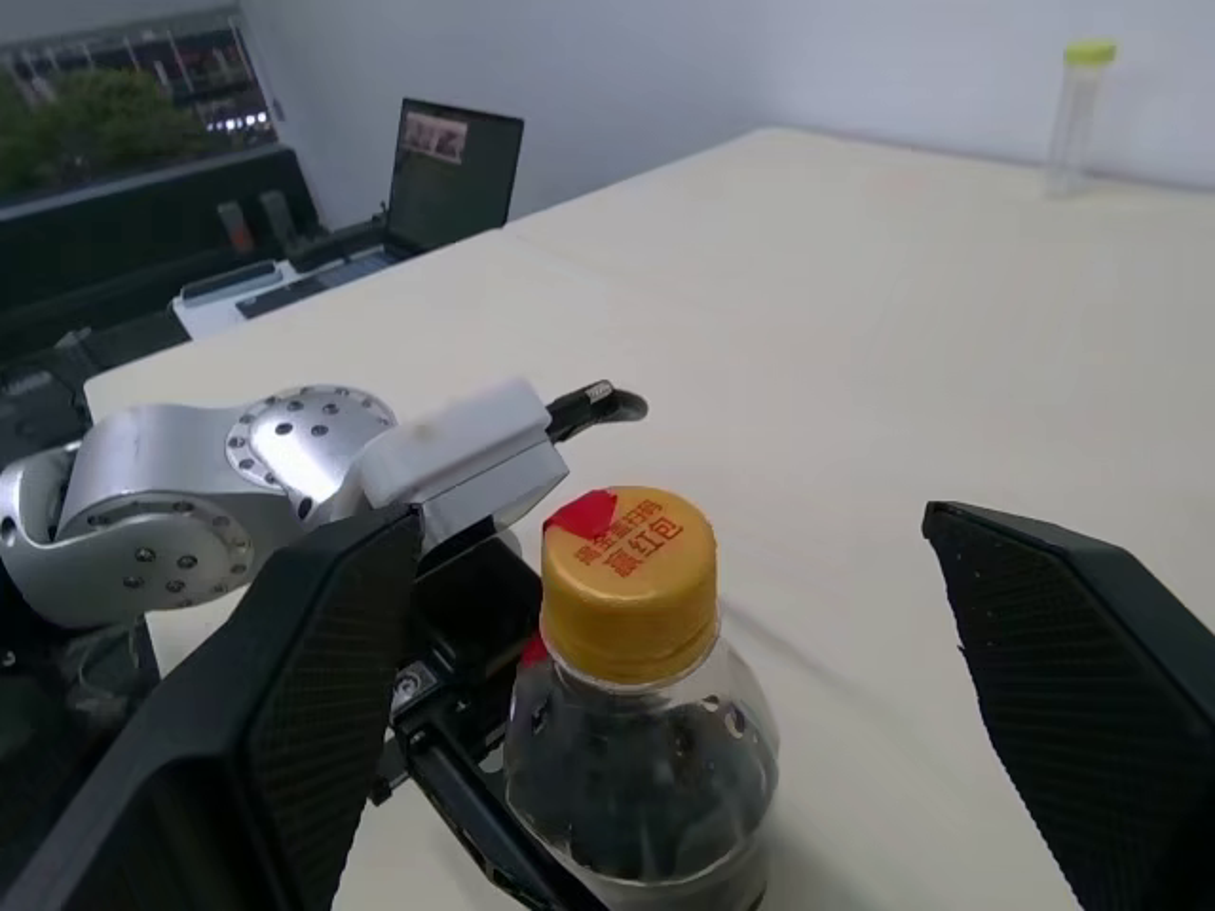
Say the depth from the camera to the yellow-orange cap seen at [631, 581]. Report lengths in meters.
0.112 m
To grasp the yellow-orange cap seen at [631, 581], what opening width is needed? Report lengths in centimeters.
2.7 cm
